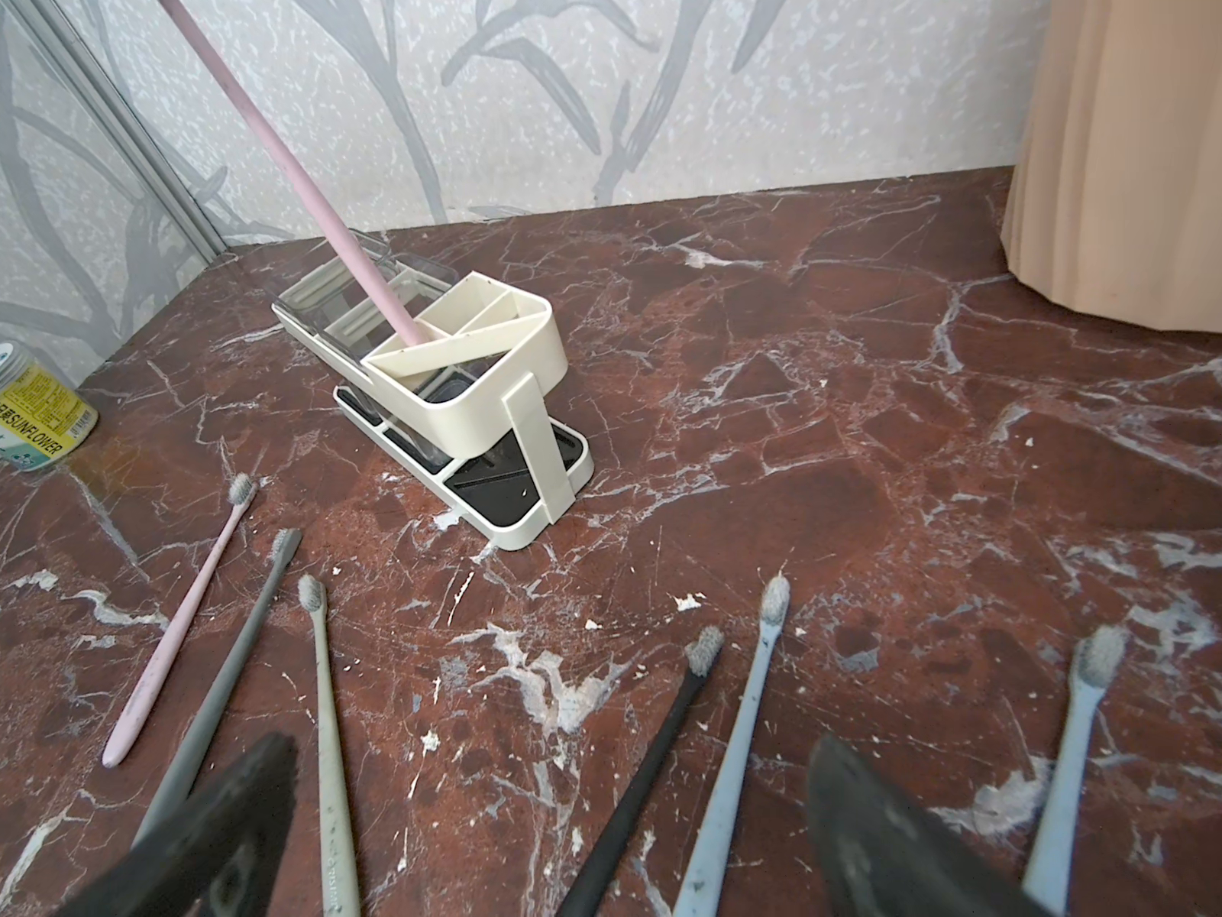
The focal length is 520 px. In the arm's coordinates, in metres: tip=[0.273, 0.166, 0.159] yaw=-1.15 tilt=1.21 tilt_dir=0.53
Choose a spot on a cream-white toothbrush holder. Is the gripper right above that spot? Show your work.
Cream-white toothbrush holder: pixel (464, 398)
Going straight down, the gripper lands at: (648, 867)
Gap right in the image ≈ -0.049 m
Gap up in the image ≈ 0.148 m
Image right, in the arm's axes = (cos(yaw), sin(yaw)) = (cos(-1.15), sin(-1.15)) = (0.408, -0.913)
Image up, in the arm's axes = (-sin(yaw), cos(yaw)) = (0.913, 0.408)
Move = gap right × image right + gap up × image up = -0.049 × (0.408, -0.913) + 0.148 × (0.913, 0.408) = (0.115, 0.105) m
New position = tip + move = (0.273, 0.166) + (0.115, 0.105) = (0.388, 0.271) m
Length of the move = √(0.115² + 0.105²) = 0.156 m
Lined up (within 0.02 m)? 0.156 ≥ 0.02, so no
